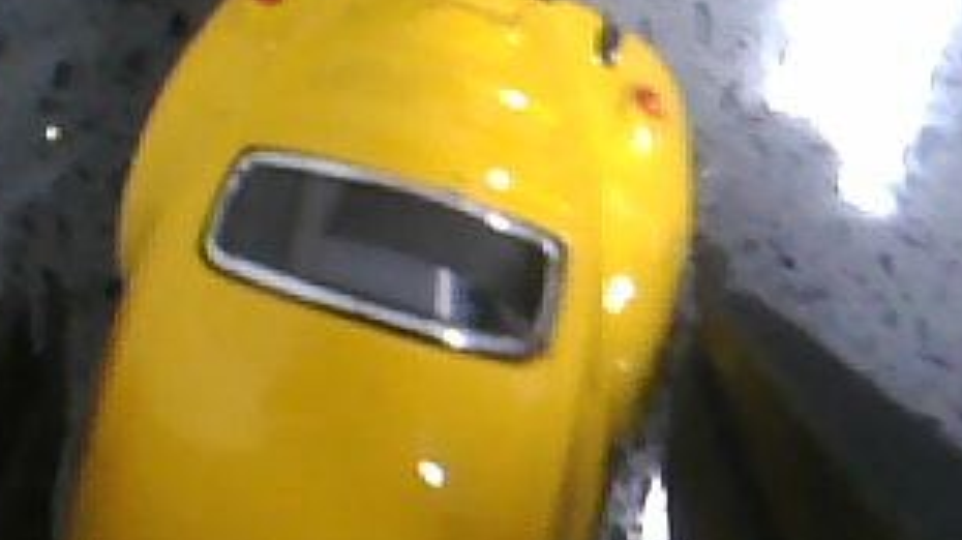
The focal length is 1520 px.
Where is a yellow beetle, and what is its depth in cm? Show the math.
Pixel: (408, 200)
Endpoints: (103, 383), (597, 506)
Apparent size = √((597 - 103)² + (506 - 383)²) = 509 px
Actual size ≈ 3.7 cm
Distance = focal length × actual size / apparent size = 1520 × 3.7 / 509 = 11.0 cm
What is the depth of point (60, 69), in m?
0.146
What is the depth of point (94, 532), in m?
0.109
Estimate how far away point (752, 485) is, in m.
0.101
